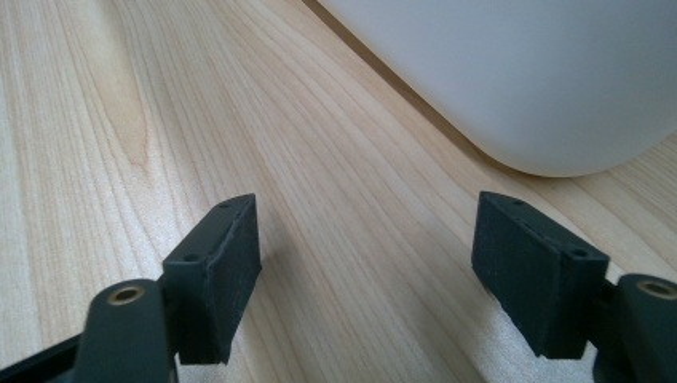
Q: Give the range difference of the spot at (x=610, y=270) relative to the spot at (x=641, y=67). Use cm. No need to be exact.
A: 3 centimetres.
Q: Can you tell how far the spot at (x=138, y=107) is from the camera, in cm? No need to be exact.
A: 14 centimetres.
Q: Would the spot at (x=222, y=219) be more than 5 centimetres from the camera in this shot? Reply YES or NO.
A: YES.
Q: Find the distance between the spot at (x=500, y=173) and the camera. Use cm. No need to be exact.
A: 12 centimetres.
Q: Range to the spot at (x=618, y=118), in cm? No need to be exact.
A: 9 centimetres.
Q: Distance of the spot at (x=222, y=219) relative to the spot at (x=641, y=67), in cm? No need to be exact.
A: 10 centimetres.
